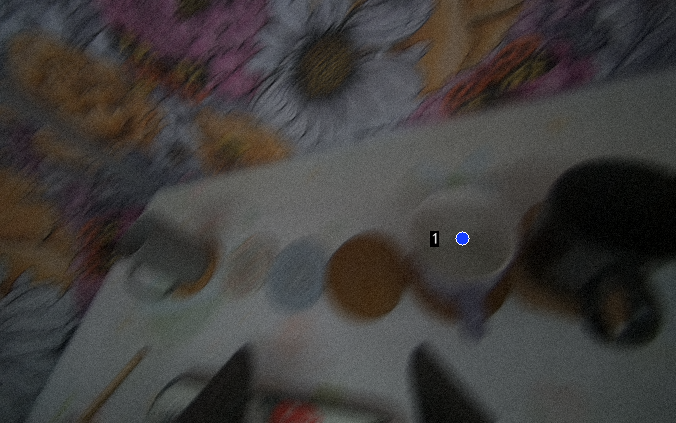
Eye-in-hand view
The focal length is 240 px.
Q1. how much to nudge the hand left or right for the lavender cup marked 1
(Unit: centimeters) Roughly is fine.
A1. 16 to the right

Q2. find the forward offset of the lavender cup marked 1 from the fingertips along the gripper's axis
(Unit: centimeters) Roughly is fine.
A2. 18

